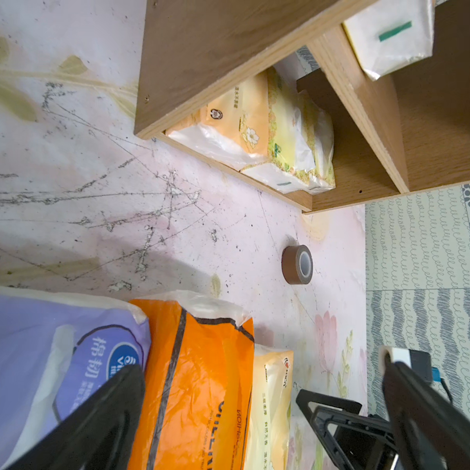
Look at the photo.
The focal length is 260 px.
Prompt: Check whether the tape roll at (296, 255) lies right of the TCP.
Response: yes

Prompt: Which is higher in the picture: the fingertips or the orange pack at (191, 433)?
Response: the fingertips

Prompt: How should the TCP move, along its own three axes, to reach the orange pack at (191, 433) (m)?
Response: left: 0.043 meters, down: 0.086 meters and forward: 0.027 meters

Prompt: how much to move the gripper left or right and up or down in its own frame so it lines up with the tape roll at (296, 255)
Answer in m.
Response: right: 0.048 meters and down: 0.121 meters

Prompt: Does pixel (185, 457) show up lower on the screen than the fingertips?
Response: yes

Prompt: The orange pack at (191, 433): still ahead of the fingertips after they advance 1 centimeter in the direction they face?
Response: yes

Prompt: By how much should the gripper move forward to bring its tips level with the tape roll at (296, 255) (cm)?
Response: ~27.0 centimeters

